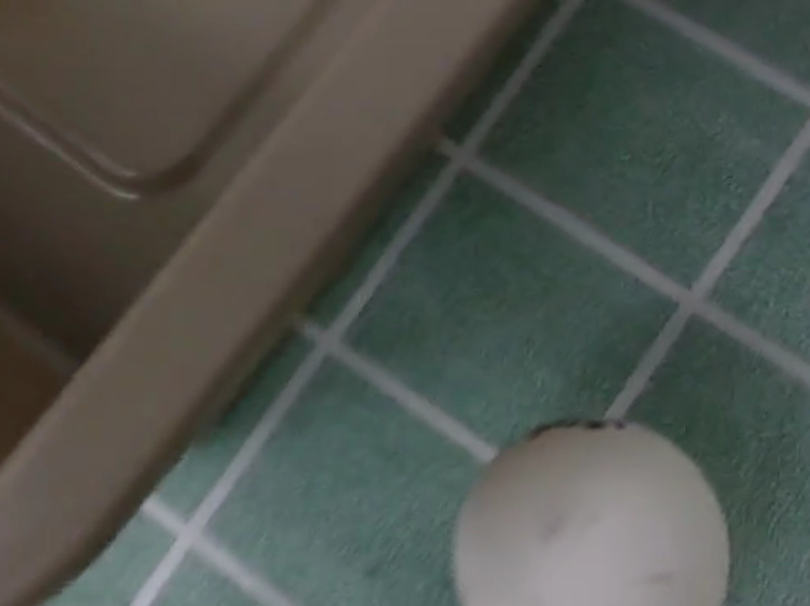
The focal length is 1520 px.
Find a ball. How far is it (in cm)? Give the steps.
Pixel: (593, 544)
Edges: (455, 561), (728, 561)
Apparent span = 728 - 455 = 273 px
Physical span: about 4.0 cm
Distance from the camera = focal length * physical span / apparent span = 1520 * 4.0 / 273 = 22.3 cm
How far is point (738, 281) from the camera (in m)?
0.25
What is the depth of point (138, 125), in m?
0.28
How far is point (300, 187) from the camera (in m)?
0.17
